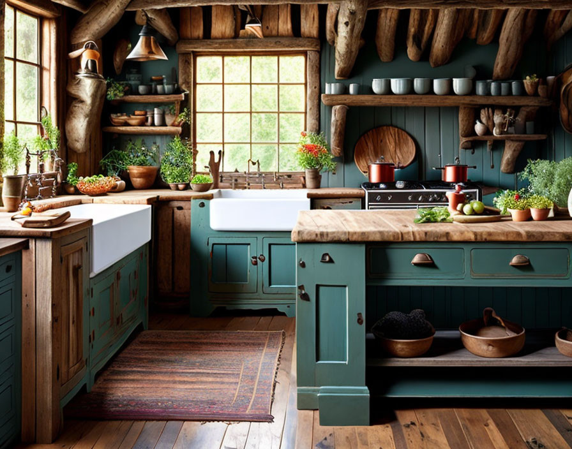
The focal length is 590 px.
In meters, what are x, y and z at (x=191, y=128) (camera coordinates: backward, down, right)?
(-5.68, -0.93, -0.91)

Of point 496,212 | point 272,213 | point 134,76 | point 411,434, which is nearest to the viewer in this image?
point 411,434

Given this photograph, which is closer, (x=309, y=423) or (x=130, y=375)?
(x=309, y=423)

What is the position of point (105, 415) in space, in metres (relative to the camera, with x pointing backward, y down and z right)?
(-2.75, 0.89, -0.85)

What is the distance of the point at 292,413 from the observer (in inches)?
110

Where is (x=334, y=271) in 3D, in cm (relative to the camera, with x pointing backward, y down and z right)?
(-267, 21, 22)

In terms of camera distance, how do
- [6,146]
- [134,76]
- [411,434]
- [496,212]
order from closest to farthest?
[411,434] → [496,212] → [6,146] → [134,76]

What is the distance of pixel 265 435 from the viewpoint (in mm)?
2570

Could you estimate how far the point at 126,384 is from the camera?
3.14 metres

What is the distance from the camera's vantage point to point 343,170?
5.70 metres

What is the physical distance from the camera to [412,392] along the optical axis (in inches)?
108

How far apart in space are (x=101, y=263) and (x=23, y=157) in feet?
5.28

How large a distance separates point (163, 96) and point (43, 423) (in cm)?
358

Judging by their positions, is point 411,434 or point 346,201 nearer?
point 411,434

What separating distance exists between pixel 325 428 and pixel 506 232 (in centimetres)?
118

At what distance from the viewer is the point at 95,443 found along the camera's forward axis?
2486 millimetres

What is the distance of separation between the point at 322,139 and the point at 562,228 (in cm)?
314

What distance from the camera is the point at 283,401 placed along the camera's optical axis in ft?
9.70

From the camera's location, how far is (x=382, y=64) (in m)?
5.61

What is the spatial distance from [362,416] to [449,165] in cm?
315

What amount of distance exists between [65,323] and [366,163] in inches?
143

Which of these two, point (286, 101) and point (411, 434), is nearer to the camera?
point (411, 434)

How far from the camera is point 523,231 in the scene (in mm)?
2578
